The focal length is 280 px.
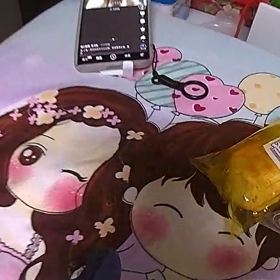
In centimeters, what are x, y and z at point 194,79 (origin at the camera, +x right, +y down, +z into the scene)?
(5.0, -5.9, 26.5)

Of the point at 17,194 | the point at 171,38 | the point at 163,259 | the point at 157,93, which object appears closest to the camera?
the point at 163,259

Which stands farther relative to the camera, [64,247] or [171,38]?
[171,38]

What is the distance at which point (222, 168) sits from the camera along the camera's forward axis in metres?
0.174

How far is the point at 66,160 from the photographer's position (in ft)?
0.669

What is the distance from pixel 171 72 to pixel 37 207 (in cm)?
17.3

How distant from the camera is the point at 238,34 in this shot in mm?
365

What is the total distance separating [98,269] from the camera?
0.310ft

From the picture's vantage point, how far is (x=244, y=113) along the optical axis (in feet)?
0.786

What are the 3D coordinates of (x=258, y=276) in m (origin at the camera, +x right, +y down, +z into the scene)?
(0.074, 0.090, 0.157)

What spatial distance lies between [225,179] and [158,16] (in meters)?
0.251

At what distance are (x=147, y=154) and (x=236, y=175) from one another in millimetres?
71

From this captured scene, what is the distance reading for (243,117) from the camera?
238 mm

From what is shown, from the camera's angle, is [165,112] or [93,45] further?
[93,45]

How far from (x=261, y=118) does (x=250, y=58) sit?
0.090 meters

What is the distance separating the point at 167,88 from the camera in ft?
0.849

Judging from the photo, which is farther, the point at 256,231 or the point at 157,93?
the point at 157,93

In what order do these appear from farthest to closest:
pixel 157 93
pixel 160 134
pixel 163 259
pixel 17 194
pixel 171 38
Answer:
pixel 171 38 → pixel 157 93 → pixel 160 134 → pixel 17 194 → pixel 163 259

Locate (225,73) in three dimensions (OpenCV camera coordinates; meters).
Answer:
(0.083, -0.069, 0.272)

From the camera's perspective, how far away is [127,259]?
0.168 m

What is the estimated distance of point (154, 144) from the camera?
8.52 inches

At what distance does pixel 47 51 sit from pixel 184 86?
0.155 meters

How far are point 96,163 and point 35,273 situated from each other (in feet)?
0.291
